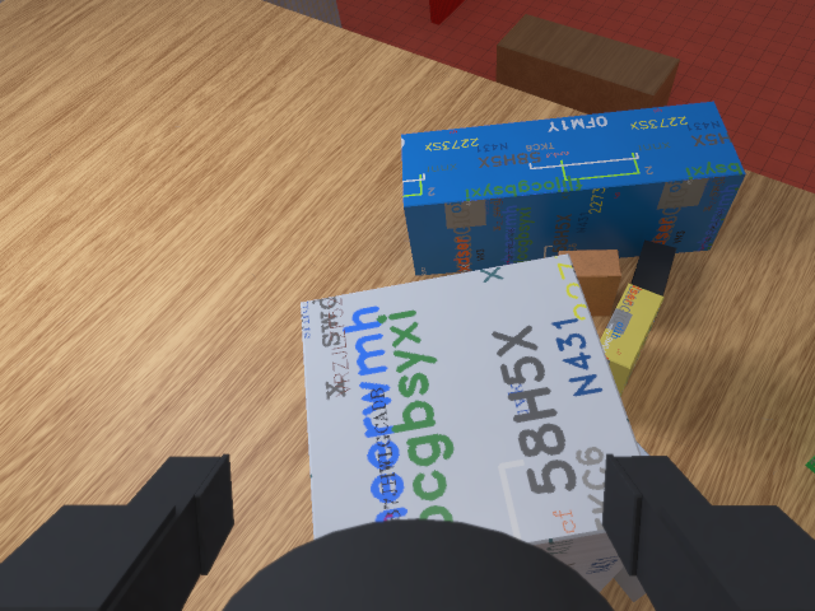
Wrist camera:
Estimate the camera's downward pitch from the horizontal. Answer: About 57°.
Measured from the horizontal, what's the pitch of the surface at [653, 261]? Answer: About 0°.
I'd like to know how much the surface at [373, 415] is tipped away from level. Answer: About 0°.
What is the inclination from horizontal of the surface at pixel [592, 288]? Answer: About 90°.
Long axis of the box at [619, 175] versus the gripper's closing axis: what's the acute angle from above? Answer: About 2°.
